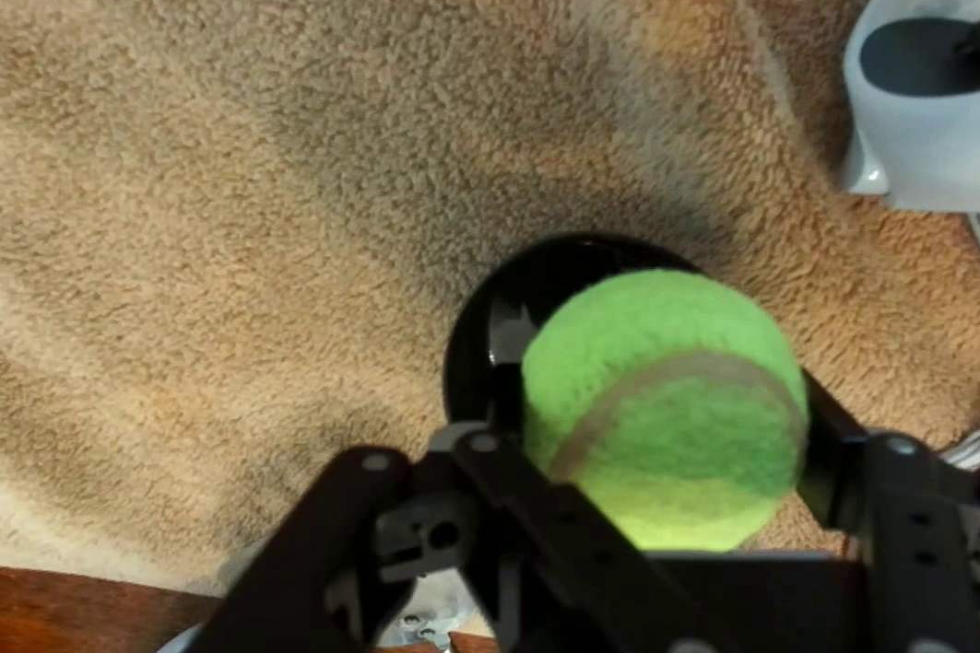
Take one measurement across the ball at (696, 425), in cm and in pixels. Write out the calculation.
Physical span ≈ 6.1 cm
Edges: (553, 313), (786, 495)
Span in pixels = √((786 - 553)² + (495 - 313)²) = 296 px
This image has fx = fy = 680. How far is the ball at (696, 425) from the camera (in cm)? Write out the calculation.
Distance = focal length · physical span / span in pixels = 680 · 6.1 / 296 = 14.0 cm
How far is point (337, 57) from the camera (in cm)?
17.6
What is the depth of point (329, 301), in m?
0.200
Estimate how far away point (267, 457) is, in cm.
21.7
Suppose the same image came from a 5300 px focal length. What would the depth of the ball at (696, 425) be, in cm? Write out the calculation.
Distance = focal length · physical span / span in pixels = 5300 · 6.1 / 296 = 109.2 cm
